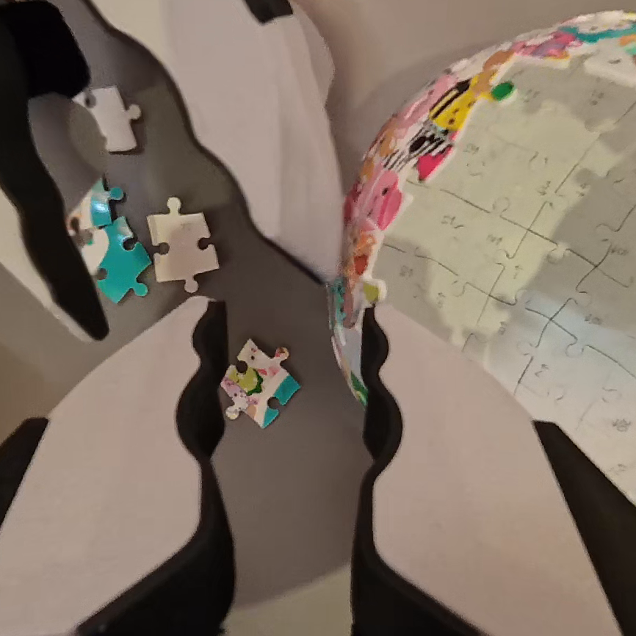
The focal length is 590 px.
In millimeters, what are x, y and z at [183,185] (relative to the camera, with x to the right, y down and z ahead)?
(-59, -56, 257)

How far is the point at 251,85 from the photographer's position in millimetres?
116

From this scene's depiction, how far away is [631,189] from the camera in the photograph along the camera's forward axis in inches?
4.56

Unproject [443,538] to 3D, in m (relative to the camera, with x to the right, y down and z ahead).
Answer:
(0.015, 0.028, 0.073)

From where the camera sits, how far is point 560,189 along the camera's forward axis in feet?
0.392

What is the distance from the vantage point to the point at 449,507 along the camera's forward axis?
3.03 inches

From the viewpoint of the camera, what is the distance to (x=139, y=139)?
26.0 cm

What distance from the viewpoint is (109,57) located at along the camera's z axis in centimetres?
26.2

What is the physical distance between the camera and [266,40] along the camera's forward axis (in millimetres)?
112

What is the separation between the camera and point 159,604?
6.4cm

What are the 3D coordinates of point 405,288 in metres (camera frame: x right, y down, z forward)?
(0.018, -0.006, 0.131)

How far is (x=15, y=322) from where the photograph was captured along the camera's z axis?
0.266 metres
